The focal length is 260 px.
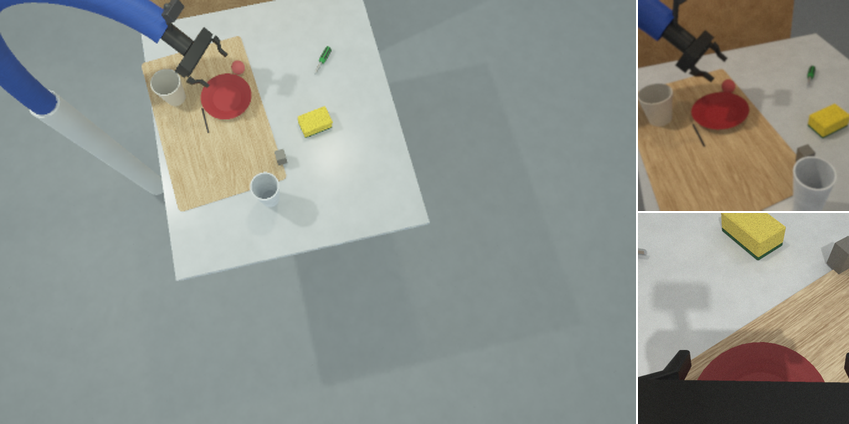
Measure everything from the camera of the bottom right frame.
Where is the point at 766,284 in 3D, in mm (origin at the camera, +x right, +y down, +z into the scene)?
(34, -49, 373)

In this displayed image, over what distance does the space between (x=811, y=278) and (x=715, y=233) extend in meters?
0.170

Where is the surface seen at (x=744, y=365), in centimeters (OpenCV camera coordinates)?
(0.1, 5.3, 29.3)

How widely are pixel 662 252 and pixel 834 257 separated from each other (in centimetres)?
25.5

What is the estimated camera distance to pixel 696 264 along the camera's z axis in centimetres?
38.8

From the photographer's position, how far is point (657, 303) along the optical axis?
0.350 m

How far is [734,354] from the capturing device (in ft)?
0.966

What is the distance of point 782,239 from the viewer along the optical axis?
403mm

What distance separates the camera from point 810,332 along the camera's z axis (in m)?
0.329

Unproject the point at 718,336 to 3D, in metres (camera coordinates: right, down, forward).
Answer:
(-0.031, 0.022, 0.326)

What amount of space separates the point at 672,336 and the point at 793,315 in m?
0.157

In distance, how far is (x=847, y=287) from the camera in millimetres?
372

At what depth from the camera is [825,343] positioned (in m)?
0.321

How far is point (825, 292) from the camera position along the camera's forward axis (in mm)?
365

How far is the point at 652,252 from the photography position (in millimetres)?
398
